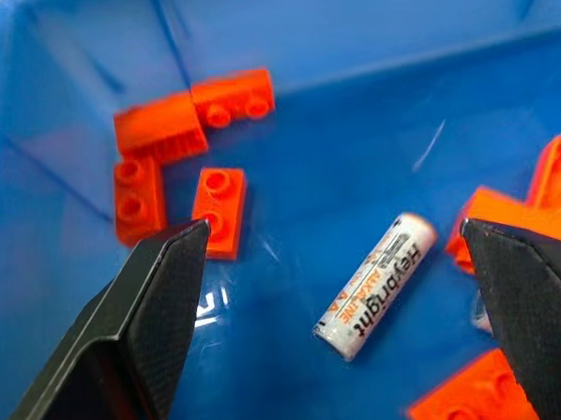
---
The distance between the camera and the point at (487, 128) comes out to 15.3 cm.
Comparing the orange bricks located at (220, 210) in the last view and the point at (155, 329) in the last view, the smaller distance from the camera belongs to the point at (155, 329) in the last view.
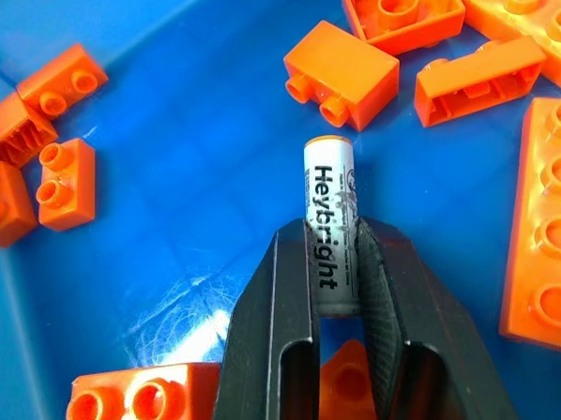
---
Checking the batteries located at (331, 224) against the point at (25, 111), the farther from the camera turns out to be the point at (25, 111).
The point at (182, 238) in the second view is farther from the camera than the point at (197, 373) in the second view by 3.1 cm.
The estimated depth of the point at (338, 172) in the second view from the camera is 10.1 cm.
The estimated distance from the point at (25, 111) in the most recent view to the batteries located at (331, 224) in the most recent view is 13.3 cm.
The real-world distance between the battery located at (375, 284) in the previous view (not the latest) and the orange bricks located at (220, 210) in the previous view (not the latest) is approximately 5.9 cm.
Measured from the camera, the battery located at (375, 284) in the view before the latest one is 11.9 cm away.
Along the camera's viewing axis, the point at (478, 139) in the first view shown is 15.1 cm out.
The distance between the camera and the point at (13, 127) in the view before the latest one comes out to 10.2 cm.
